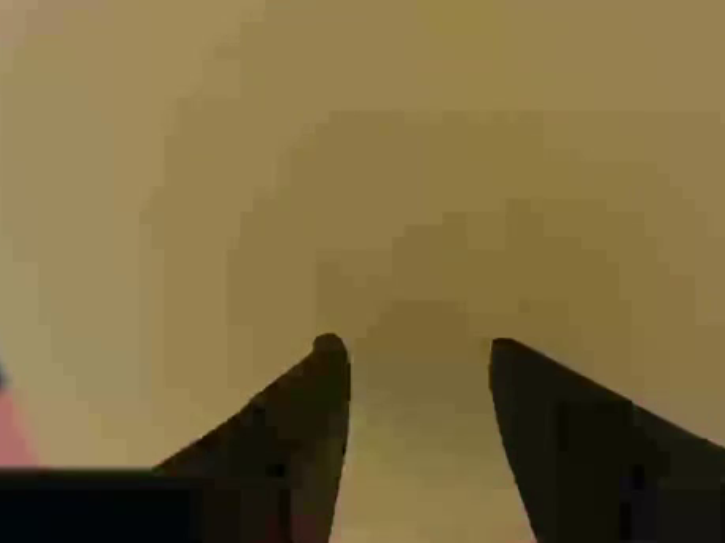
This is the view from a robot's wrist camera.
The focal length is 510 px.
estimated depth of the spot at column 580, row 190:
4.0 inches
measured depth of the spot at column 567, row 71:
3.8 inches
distance camera to the spot at column 90, row 157:
4.2 inches
camera depth of the spot at column 206, row 160:
4.1 inches
